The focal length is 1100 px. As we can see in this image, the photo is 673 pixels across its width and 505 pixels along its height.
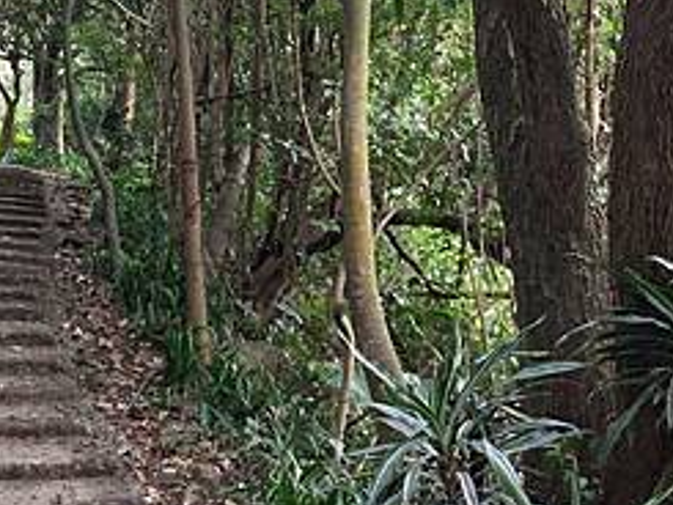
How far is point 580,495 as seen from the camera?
285 cm

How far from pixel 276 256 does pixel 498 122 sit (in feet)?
16.5

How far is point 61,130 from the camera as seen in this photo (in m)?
16.3

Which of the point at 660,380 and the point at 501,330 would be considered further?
the point at 501,330

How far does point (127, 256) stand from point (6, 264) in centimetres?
110

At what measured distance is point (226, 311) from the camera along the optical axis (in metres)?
7.80

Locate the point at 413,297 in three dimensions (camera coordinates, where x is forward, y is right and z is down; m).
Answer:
(7.81, 0.55, 0.32)

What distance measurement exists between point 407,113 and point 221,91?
1.44 metres

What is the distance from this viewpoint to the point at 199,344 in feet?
23.0

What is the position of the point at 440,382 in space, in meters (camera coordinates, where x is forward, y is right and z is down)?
(3.06, 0.29, 0.37)

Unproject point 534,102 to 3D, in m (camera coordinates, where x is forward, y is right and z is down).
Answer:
(3.03, 0.55, -0.41)

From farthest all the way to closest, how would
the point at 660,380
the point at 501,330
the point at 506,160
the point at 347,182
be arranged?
the point at 501,330 → the point at 347,182 → the point at 506,160 → the point at 660,380

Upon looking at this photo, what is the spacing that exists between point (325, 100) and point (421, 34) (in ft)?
2.69

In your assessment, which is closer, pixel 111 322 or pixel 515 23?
pixel 515 23

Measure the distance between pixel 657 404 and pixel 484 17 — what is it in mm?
1328

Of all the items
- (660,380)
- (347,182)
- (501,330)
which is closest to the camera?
(660,380)

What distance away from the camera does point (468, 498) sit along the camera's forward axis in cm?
281

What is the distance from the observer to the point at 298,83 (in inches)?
288

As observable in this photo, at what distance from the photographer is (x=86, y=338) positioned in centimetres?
773

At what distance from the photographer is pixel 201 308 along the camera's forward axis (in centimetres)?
715

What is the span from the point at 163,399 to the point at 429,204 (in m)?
2.28

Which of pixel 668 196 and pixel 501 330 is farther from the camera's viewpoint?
pixel 501 330

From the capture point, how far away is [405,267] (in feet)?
26.9
